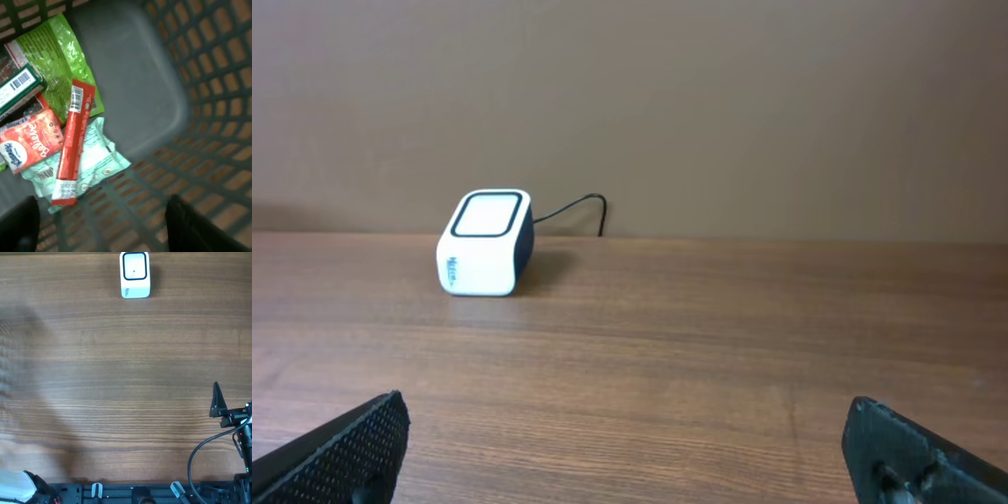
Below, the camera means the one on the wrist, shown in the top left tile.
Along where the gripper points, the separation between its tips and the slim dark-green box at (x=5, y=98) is 16.7 cm.
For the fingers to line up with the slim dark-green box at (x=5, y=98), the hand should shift 10.9 cm left.
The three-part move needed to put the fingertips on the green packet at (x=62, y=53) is 5.6 cm left, 2.8 cm up and 23.8 cm forward.
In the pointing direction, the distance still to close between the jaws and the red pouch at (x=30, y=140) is 15.6 cm.
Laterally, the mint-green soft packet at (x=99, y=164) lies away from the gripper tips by 0.6 cm left.
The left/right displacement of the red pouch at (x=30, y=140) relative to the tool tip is 8.5 cm left.
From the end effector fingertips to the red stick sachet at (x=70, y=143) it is 18.5 cm.
